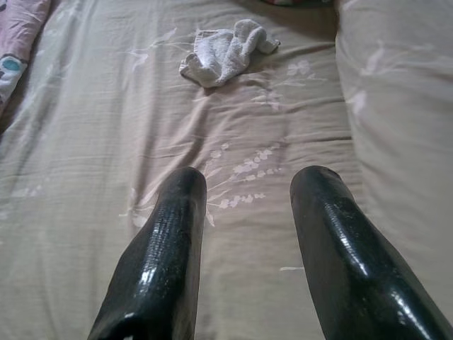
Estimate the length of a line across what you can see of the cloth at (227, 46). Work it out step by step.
True span ≈ 18.3 cm
Edge pixels: (183, 76), (260, 25)
Span in the image = √((260 - 183)² + (76 - 25)²) = 92 px
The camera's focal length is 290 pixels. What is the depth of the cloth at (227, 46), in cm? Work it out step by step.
Depth = focal length · true span / span in the image = 290 · 18.3 / 92 = 57.7 cm
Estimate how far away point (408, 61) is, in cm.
35.9
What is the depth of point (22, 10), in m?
0.703
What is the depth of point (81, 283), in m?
0.378
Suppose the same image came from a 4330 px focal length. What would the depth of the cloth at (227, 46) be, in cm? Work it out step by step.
Depth = focal length · true span / span in the image = 4330 · 18.3 / 92 = 861.3 cm
